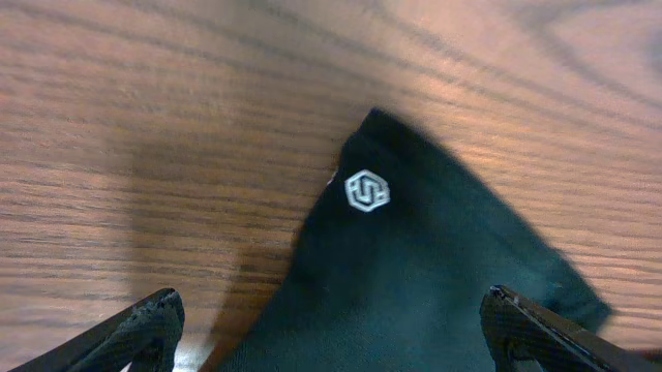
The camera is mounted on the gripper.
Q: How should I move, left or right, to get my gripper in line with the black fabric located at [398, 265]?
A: right
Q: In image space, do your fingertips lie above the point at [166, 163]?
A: no
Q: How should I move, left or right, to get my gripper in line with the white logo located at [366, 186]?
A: right
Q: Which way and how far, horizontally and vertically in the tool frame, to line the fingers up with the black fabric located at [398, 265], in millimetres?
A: right: 31 mm, down: 28 mm
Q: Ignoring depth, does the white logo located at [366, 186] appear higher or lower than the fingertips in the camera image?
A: higher
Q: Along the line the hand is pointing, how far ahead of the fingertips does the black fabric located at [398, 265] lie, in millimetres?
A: 52 mm
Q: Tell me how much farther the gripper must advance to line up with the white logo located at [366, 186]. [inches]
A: 2.7 in
